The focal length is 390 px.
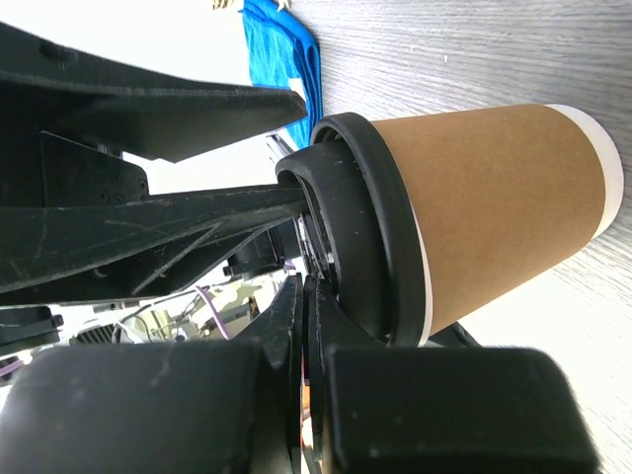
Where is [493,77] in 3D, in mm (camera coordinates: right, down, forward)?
(82, -75, 180)

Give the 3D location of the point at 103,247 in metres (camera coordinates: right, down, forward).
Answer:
(-0.059, 0.003, 0.105)

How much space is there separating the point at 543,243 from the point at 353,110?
0.25 metres

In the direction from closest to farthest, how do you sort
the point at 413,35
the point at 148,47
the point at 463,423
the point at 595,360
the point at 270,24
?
the point at 463,423 < the point at 595,360 < the point at 413,35 < the point at 270,24 < the point at 148,47

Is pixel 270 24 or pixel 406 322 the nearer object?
pixel 406 322

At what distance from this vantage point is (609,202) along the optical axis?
13.7 cm

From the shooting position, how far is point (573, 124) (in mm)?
135

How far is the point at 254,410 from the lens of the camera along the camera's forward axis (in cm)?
3.7

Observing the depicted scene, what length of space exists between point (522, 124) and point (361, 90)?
0.20 meters

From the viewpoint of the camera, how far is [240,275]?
491 millimetres

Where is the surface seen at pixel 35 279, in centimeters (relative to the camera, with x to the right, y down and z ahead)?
(-7.0, 1.1, 9.5)

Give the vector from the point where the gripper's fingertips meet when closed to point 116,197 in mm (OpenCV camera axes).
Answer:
(-78, -34, 4)

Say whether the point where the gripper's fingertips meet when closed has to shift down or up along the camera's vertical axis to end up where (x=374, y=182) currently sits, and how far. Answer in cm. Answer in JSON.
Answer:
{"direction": "up", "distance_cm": 3.3}

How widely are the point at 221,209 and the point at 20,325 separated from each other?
0.39 m

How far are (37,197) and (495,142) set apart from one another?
0.483 ft

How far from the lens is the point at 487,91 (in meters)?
0.19

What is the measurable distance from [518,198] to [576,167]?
3.0cm

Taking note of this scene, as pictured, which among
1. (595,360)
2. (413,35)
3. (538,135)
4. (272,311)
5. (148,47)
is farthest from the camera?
(148,47)

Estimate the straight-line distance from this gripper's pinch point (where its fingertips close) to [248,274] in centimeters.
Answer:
35.8

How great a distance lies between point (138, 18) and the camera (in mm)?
617

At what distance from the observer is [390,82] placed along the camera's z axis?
268mm

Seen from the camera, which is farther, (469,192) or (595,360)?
(595,360)

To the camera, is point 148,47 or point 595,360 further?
point 148,47

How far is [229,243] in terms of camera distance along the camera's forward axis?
0.512 feet

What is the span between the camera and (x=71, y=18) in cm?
59.1

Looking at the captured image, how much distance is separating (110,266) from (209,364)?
120 mm

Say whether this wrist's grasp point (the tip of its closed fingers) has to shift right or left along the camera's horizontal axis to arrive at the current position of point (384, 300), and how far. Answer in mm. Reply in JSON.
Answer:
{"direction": "right", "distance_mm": 22}
